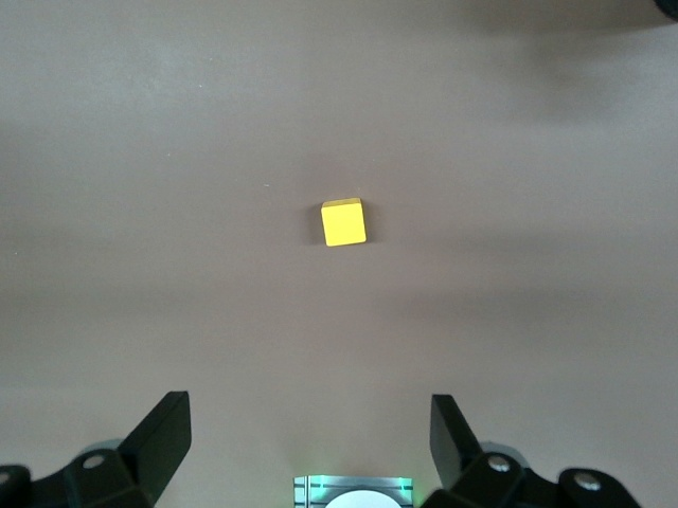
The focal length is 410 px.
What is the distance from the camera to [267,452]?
659 millimetres

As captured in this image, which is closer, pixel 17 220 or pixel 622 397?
pixel 17 220

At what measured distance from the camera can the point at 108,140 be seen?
0.524 metres

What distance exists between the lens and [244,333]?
59.9 cm

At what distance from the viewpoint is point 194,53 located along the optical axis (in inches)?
19.46

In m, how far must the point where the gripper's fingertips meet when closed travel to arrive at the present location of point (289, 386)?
0.485

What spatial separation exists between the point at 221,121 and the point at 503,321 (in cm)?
47.2

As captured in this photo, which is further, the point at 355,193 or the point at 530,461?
the point at 530,461

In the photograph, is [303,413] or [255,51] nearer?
[255,51]

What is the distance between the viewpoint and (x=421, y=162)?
1.731 feet

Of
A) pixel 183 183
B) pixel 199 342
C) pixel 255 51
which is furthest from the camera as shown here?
pixel 199 342

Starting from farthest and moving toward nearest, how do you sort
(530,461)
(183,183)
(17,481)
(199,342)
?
1. (530,461)
2. (199,342)
3. (183,183)
4. (17,481)

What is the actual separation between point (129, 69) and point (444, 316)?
52.4 centimetres

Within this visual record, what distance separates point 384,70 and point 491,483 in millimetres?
488

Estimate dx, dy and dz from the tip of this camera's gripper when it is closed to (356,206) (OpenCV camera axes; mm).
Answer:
(29, -119, 333)

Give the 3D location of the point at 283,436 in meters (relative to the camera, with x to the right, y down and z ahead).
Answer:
(-0.092, 0.288, 0.649)

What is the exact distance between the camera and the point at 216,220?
553 millimetres

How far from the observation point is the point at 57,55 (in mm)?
497

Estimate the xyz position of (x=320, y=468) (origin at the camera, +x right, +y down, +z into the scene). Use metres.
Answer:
(-0.034, 0.348, 0.666)

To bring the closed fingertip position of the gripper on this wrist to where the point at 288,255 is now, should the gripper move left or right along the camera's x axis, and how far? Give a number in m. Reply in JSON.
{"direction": "left", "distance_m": 0.062}

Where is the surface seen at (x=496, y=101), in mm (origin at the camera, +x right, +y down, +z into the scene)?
(192, -192, 505)

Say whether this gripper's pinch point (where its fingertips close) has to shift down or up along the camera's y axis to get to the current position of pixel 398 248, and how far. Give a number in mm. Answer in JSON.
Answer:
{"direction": "up", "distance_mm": 70}

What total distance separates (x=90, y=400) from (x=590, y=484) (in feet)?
2.381

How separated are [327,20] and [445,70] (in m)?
0.153

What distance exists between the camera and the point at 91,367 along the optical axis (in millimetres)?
619

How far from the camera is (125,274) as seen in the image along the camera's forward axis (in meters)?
0.576

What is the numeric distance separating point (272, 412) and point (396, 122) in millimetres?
464
